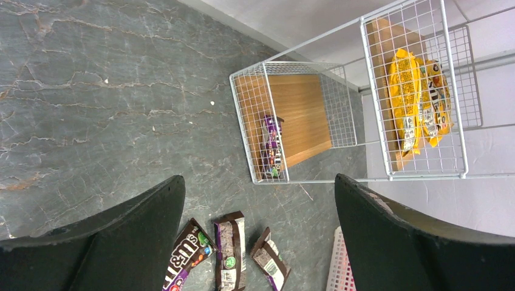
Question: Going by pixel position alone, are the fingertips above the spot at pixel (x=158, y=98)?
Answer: no

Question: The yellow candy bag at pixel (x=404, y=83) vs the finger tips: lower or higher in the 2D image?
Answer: higher

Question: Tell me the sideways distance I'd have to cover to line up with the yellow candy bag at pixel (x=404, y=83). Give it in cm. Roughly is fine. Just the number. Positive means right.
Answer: +16

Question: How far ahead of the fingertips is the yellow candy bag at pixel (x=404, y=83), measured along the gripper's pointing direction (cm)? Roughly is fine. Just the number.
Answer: 16

